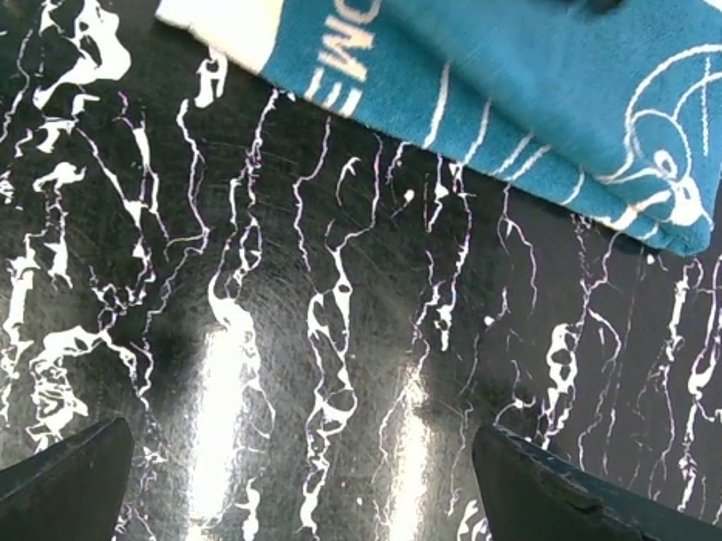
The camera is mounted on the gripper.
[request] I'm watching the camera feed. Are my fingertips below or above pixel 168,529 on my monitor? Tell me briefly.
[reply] In the picture, the fingertips are above pixel 168,529.
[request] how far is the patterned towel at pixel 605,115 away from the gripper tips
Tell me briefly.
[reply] approx 307 mm
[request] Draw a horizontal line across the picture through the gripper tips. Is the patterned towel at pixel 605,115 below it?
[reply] no
